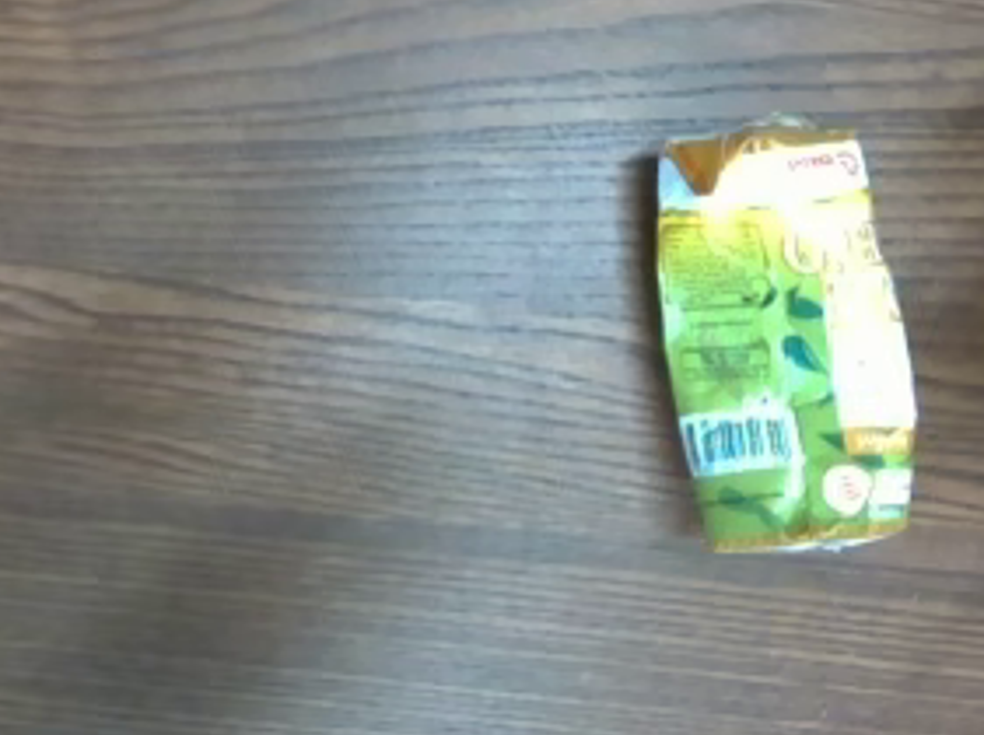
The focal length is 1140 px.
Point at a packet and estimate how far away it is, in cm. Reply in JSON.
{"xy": [786, 341], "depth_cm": 34.4}
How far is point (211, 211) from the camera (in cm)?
37.9
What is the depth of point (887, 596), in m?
0.390
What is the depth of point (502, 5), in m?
0.395
